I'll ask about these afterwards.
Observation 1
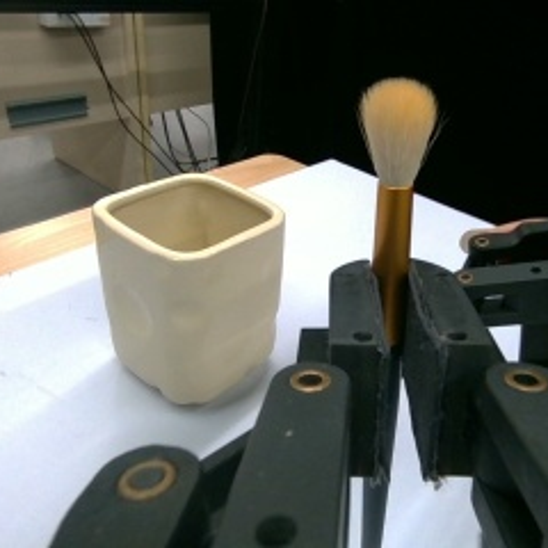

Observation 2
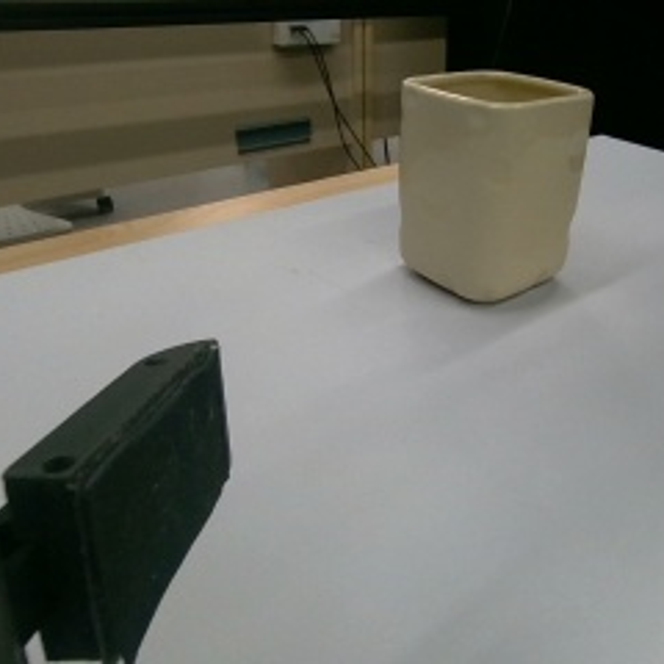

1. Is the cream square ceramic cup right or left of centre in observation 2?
right
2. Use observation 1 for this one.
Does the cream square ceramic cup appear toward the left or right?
left
